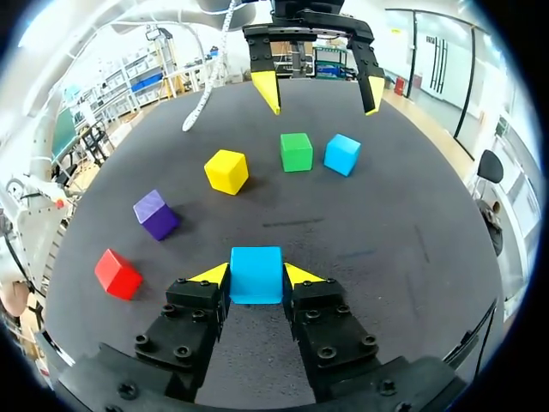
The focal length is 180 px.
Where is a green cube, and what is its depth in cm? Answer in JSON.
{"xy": [296, 152], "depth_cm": 17.5}
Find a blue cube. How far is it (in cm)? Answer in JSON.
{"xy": [256, 270], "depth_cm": 9.5}
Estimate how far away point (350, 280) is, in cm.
11.4
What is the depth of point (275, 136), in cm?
24.3
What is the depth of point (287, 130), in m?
0.25
